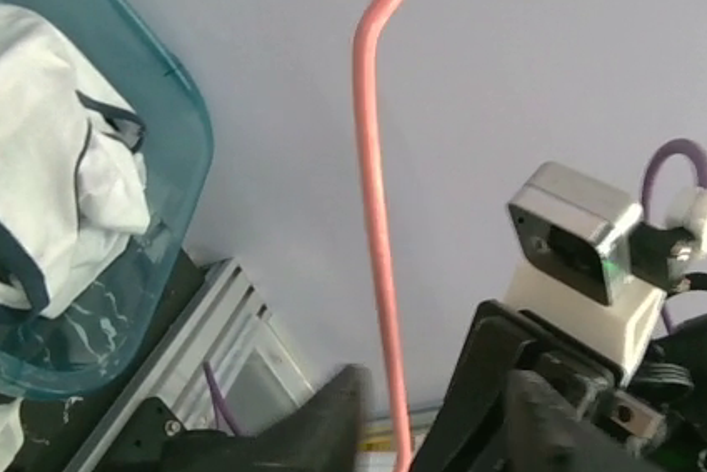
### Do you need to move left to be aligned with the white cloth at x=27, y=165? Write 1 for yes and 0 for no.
1

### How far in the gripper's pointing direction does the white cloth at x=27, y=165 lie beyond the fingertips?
That'd be 27.1 cm.

